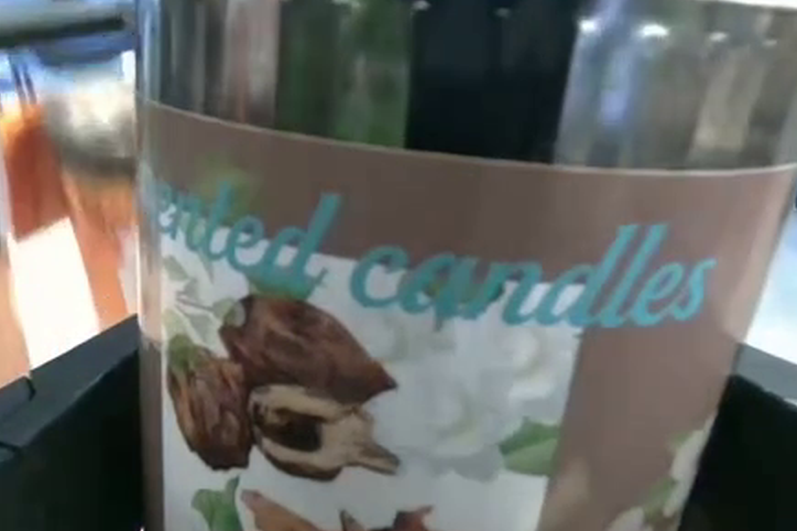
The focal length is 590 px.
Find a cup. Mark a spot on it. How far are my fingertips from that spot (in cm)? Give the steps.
Where the fingertips would meet: pixel (406, 318), depth ~ 10.9 cm
Cup: pixel (477, 116), depth ~ 4.7 cm
Forward = object depth - fingertip depth = 4.7 - 10.9 = -6.2 cm
Right of the fingertips ~ 0.0 cm
Down from the fingertips ~ -2.6 cm
Total distance = sqrt(forward**2 + right**2 + down**2) = sqrt((-6.2)**2 + 0.0**2 + (-2.6)**2) = 6.7 cm
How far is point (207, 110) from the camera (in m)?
0.054
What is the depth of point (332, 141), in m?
0.049
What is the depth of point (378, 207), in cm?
4.9
